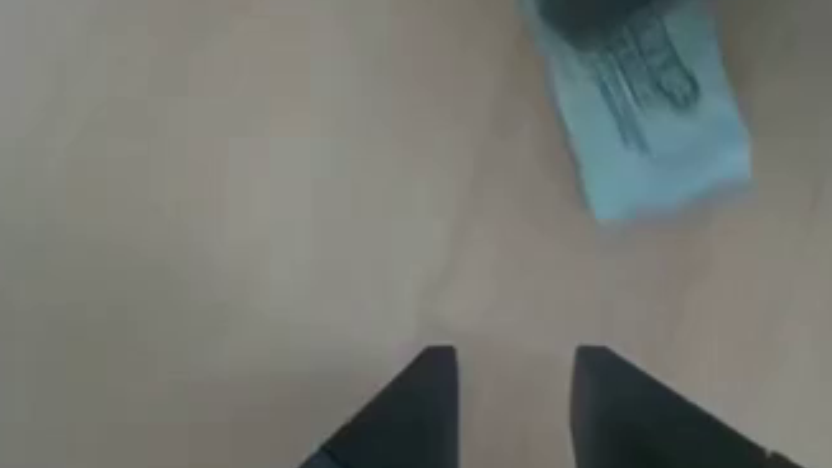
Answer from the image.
How far ahead of the fingertips is the sachet, measured along the gripper's pointing direction?
A: 0.166 m
B: 0.060 m
C: 0.099 m
-> B
Horizontal and vertical move so the jaws point at the sachet?
A: 0.028 m left and 0.032 m down
B: 0.028 m right and 0.032 m down
C: 0.028 m right and 0.032 m up
D: 0.028 m left and 0.032 m up
-> C
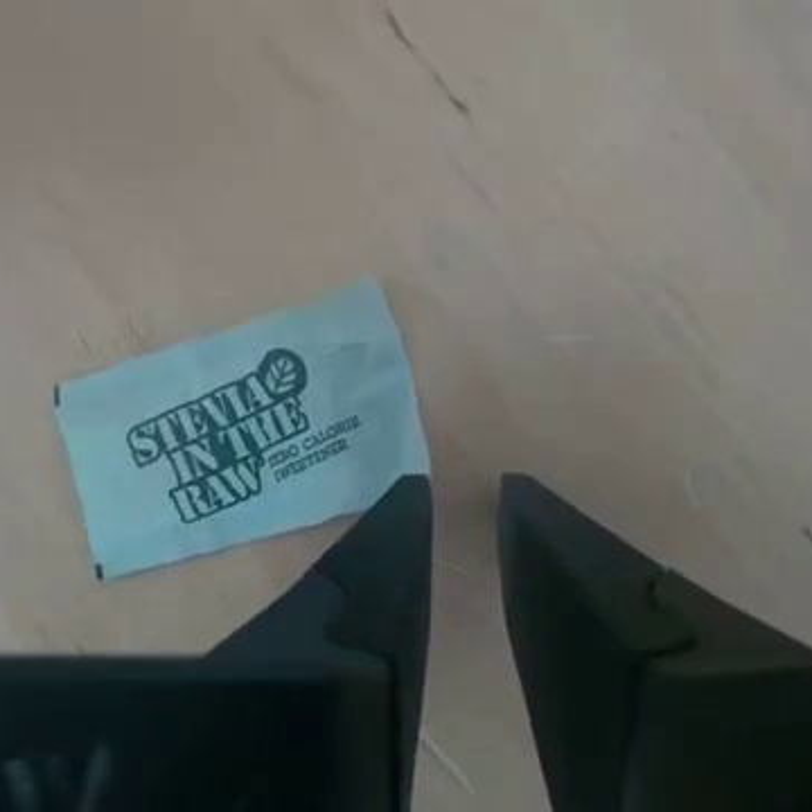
How far ahead of the fingertips is the sachet at [400, 440], measured along the gripper's pointing direction?
-> 0.005 m
Horizontal and vertical move so the jaws point at the sachet at [400, 440]?
-> 0.010 m left and 0.013 m up
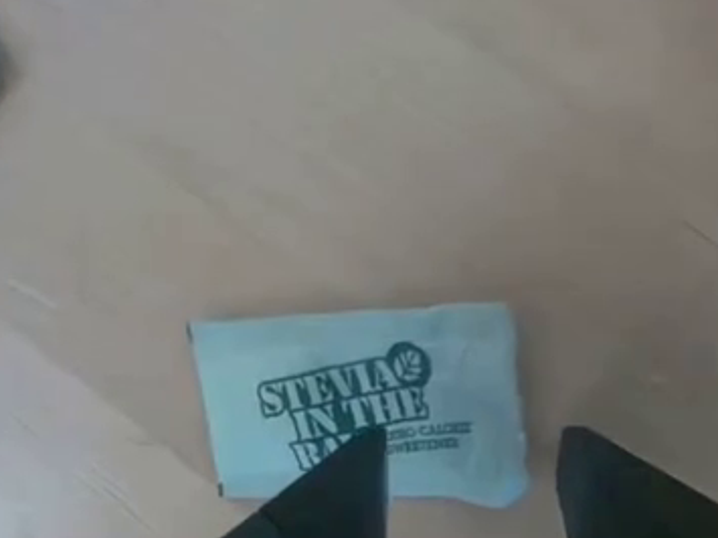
How far ahead of the fingertips is the Stevia packet at [361, 403], measured along the gripper's pointing direction?
-> 0.007 m
Horizontal and vertical move so the jaws point at the Stevia packet at [361, 403]?
A: 0.022 m right and 0.008 m up
B: 0.022 m left and 0.008 m up
-> B
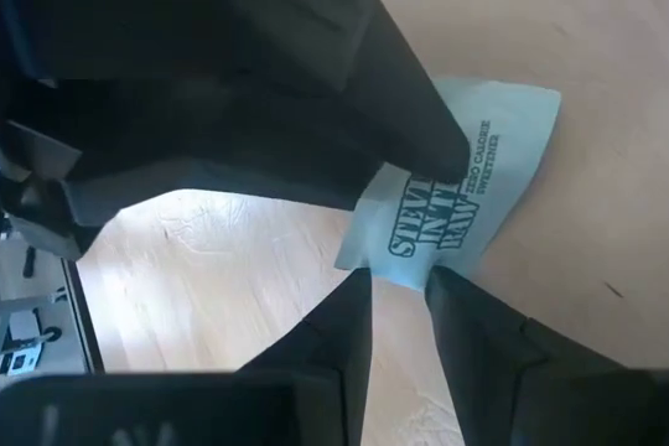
Horizontal and vertical move so the jaws point at the sachet at [400, 253]?
-> 0.003 m left and 0.013 m up
